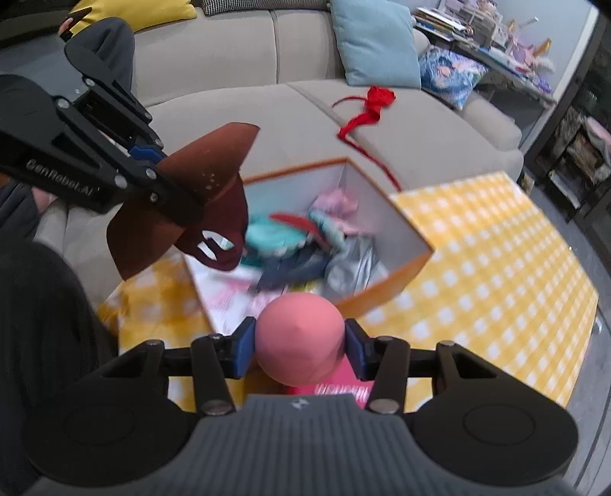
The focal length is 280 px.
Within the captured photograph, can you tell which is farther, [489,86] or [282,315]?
[489,86]

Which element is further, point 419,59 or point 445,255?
point 419,59

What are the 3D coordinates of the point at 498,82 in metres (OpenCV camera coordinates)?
(1.099, -0.974, 1.080)

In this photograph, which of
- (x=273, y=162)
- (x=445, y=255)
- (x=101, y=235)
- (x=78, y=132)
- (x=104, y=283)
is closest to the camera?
(x=78, y=132)

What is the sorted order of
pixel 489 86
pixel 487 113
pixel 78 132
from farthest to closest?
pixel 489 86 → pixel 487 113 → pixel 78 132

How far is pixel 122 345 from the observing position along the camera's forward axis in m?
0.31

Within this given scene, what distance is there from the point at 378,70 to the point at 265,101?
0.49 metres

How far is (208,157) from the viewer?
0.14 meters

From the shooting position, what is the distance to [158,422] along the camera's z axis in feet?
0.15

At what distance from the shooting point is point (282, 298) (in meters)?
0.14

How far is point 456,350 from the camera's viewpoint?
0.08m

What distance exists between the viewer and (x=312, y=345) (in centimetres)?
12.3

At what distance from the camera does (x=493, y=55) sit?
935mm

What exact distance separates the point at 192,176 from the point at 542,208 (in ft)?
7.79

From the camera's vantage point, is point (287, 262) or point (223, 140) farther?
point (287, 262)

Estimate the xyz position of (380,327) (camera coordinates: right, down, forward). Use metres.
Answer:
(0.121, 0.107, 0.417)

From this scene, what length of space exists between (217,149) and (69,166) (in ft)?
0.27

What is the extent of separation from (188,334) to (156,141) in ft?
0.91

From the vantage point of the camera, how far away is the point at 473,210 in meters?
0.63

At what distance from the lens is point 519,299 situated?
49.7cm

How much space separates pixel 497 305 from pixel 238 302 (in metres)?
0.49

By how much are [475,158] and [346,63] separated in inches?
22.71

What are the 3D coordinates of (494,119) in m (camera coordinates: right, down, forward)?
(0.894, -0.637, 0.987)
